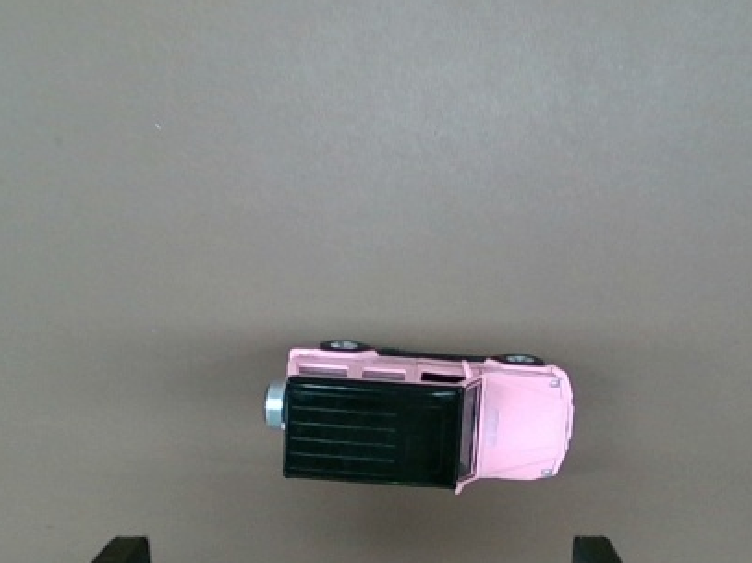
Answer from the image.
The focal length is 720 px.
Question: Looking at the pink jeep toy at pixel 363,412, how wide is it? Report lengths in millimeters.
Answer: About 57 millimeters.

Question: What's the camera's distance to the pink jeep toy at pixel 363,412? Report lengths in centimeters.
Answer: About 28.6 centimeters.

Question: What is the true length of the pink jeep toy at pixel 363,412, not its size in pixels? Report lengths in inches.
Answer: About 5.2 inches.

